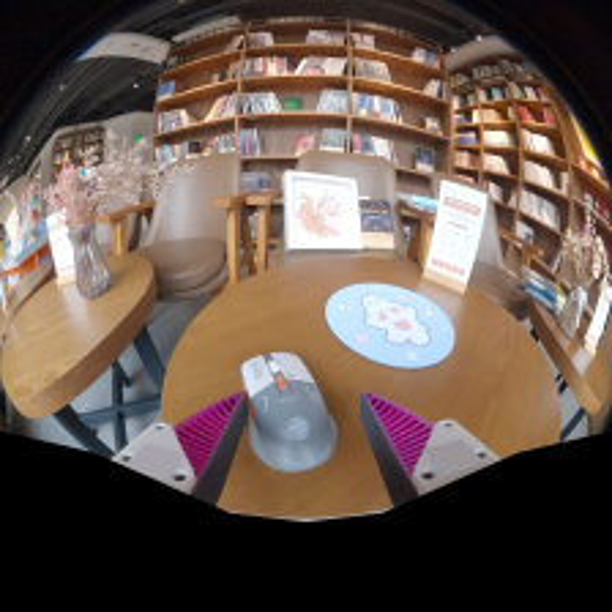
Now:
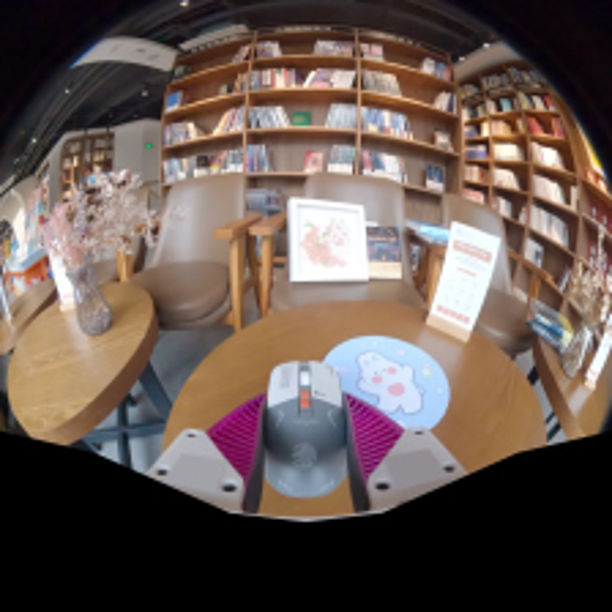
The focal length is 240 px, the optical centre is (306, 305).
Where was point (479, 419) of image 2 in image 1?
[487, 356]
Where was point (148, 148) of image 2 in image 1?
[138, 140]
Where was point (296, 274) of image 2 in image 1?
[292, 242]
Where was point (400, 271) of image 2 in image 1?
[392, 241]
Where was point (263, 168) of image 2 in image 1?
[255, 151]
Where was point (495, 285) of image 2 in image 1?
[487, 258]
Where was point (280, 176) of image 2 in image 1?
[271, 159]
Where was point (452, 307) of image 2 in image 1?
[446, 260]
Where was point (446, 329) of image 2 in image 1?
[443, 281]
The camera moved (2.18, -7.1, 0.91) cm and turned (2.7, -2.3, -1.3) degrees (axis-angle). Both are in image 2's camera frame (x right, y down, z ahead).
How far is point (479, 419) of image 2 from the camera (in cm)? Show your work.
In image 1: (487, 356)
Lens distortion: too large to triangulate
Estimated depth ≈ 24.0 cm
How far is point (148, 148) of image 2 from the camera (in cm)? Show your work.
In image 1: (138, 140)
Lens distortion: too large to triangulate
Estimated depth ≈ 384.4 cm
